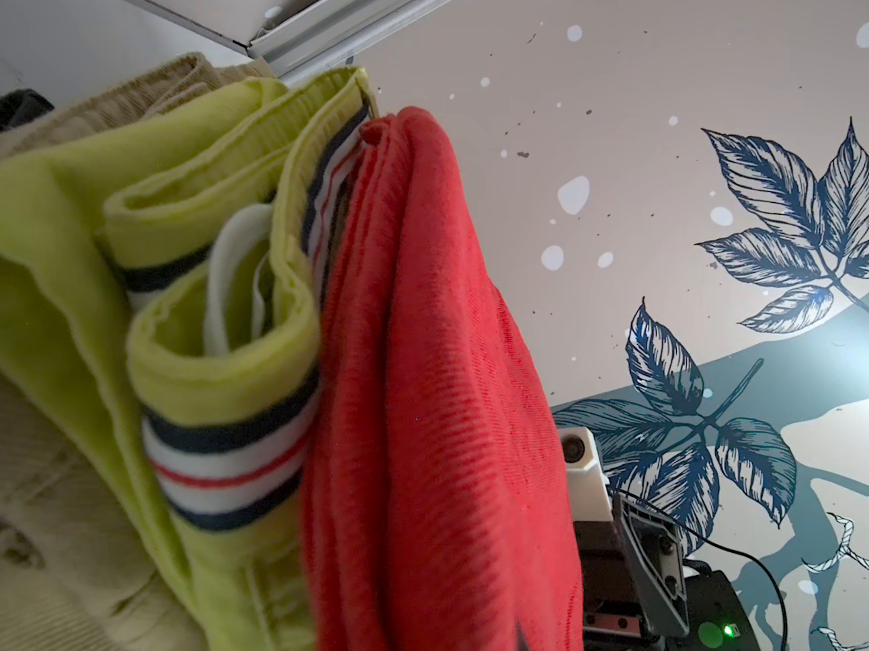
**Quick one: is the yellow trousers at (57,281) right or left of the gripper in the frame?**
Left.

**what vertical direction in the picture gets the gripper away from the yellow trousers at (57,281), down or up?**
Down.

